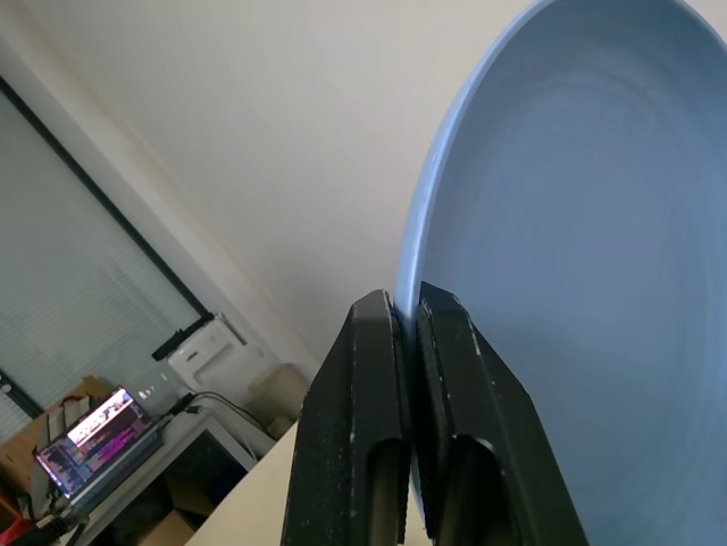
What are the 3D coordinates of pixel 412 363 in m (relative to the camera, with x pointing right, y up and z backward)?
(0.010, -0.016, -0.081)

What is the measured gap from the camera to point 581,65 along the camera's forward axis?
13.3cm

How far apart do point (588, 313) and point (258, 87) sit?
0.840 m

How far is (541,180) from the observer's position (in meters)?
0.133

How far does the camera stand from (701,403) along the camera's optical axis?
164 mm

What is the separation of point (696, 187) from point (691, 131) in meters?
0.021

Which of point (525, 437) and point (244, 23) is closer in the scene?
point (525, 437)

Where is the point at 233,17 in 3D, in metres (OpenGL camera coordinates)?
(-0.220, 0.451, -0.782)

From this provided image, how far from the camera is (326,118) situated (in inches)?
31.57

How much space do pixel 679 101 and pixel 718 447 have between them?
12.5 cm

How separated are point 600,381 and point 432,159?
4.19 inches

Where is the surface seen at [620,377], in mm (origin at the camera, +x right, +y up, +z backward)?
(90, -36, -152)

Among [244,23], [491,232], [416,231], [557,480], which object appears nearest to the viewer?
[557,480]

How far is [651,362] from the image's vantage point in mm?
159

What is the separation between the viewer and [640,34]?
13.7 cm

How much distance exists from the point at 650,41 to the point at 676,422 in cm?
13.1

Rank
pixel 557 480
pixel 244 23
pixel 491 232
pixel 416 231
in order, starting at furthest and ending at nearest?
pixel 244 23 → pixel 491 232 → pixel 416 231 → pixel 557 480

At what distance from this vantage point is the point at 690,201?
165 millimetres

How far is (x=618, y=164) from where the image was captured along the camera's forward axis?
15.0cm

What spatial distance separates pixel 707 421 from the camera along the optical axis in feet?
0.533

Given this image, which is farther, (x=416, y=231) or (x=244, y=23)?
(x=244, y=23)

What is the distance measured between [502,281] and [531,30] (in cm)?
6.4

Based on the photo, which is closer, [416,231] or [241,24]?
[416,231]
